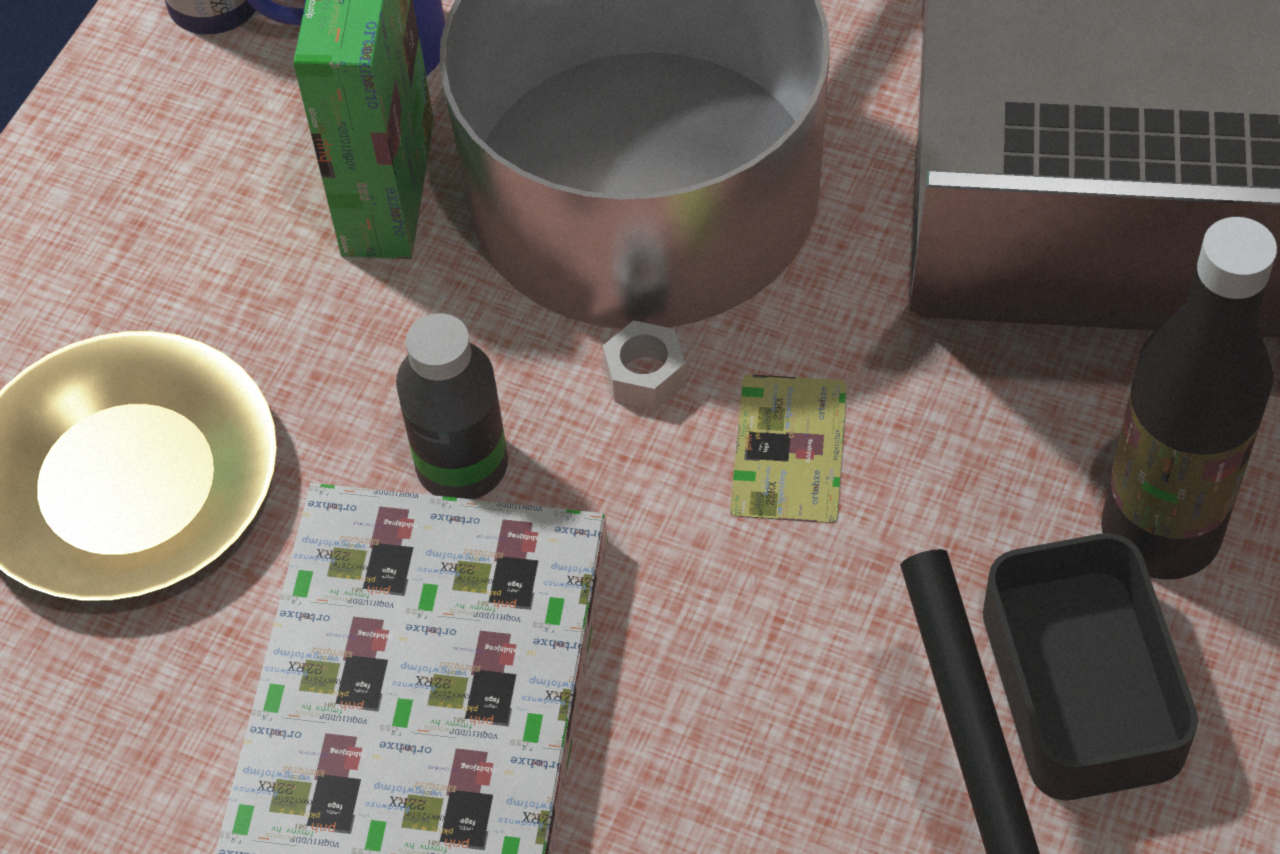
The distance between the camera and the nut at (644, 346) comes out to 1.2 m.
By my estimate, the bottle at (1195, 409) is 1.1 m from the camera.
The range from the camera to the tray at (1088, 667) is 1.1 m.
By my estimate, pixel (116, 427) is 1.2 m from the camera.
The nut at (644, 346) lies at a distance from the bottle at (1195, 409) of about 0.3 m.
